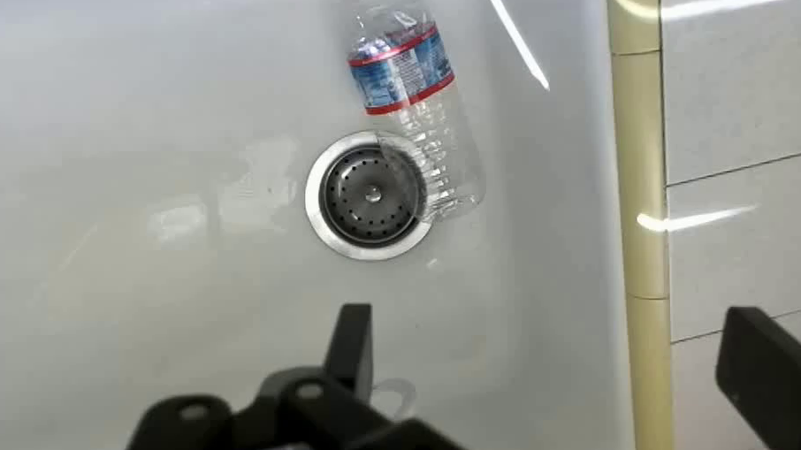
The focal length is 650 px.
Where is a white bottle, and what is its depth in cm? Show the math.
Pixel: (401, 70)
Endpoints: (364, 99), (451, 66)
Size in pixels = sqrt((451 - 364)**2 + (99 - 66)**2) = 93 px
Actual size ~ 6.4 cm
Depth = focal length * actual size / size in pixels = 650 * 6.4 / 93 = 44.7 cm
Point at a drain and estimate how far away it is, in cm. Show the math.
Pixel: (366, 201)
Endpoints: (350, 134), (378, 259)
Size in pixels = sqrt((378 - 350)**2 + (259 - 134)**2) = 128 px
Actual size ~ 9.9 cm
Depth = focal length * actual size / size in pixels = 650 * 9.9 / 128 = 50.3 cm
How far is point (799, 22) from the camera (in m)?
0.405
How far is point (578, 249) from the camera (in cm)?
47.5
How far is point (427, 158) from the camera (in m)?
0.480
